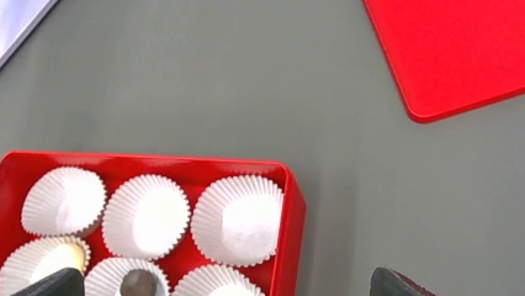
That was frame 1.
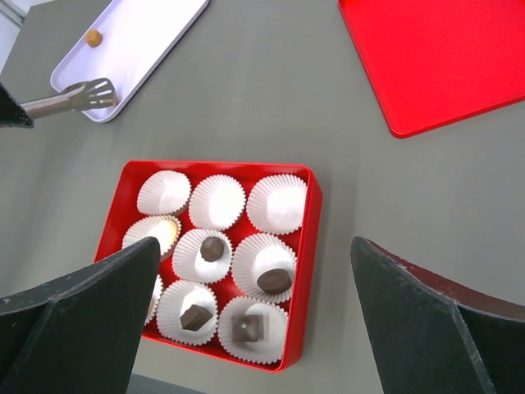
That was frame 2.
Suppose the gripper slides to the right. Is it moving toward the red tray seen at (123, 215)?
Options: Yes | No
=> No
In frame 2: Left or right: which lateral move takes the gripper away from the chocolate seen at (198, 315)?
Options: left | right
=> right
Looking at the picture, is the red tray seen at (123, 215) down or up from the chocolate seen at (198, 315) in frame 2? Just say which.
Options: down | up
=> up
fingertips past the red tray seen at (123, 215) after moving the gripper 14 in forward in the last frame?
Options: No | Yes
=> Yes
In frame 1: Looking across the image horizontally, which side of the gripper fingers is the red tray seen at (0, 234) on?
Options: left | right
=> left
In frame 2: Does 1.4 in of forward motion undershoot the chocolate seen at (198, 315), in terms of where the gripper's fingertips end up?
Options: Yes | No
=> Yes
